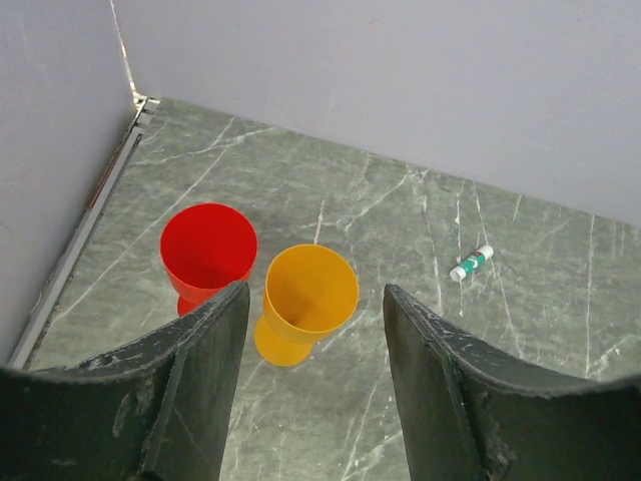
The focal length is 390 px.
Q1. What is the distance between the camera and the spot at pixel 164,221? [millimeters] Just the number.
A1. 517

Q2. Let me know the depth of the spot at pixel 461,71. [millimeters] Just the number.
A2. 503

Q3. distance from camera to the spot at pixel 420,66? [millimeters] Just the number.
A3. 506

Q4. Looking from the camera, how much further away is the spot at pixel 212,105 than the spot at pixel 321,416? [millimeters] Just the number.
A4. 164

